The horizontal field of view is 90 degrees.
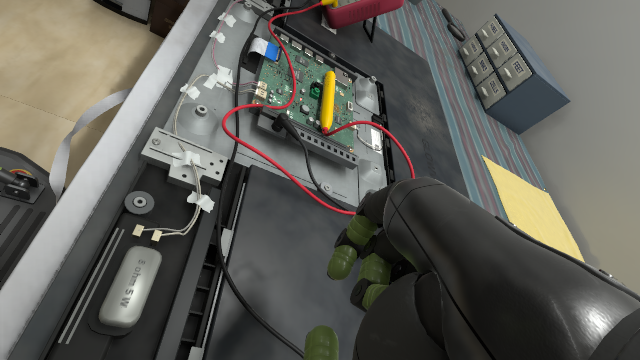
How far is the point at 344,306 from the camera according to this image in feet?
0.897

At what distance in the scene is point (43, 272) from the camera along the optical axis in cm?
20.2

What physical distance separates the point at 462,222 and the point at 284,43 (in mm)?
403

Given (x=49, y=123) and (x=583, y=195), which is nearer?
(x=583, y=195)

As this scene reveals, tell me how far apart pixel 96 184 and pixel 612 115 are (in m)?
1.022

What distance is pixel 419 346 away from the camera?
8.8cm

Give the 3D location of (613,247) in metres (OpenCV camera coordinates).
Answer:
(0.616, 0.142, 0.674)

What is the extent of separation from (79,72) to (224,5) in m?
1.064

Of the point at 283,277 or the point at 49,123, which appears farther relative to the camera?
the point at 49,123

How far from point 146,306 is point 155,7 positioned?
1.565 m

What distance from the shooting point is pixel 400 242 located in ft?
0.386

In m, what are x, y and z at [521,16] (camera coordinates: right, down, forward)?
(0.702, -0.570, 1.118)

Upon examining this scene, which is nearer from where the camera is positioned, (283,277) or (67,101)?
(283,277)

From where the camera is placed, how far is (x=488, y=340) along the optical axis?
69 mm

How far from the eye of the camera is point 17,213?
65.9cm

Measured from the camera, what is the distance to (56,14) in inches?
49.48

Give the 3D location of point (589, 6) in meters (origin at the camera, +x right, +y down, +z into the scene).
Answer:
(0.766, -0.493, 0.912)

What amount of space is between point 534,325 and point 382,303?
0.141 ft

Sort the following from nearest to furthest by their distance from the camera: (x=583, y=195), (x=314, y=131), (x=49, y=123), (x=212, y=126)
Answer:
(x=212, y=126) → (x=314, y=131) → (x=583, y=195) → (x=49, y=123)

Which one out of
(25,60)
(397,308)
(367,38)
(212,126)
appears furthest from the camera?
(25,60)

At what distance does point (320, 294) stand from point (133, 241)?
0.146 m

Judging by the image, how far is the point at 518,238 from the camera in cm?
8.9

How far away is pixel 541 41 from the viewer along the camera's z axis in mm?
1010
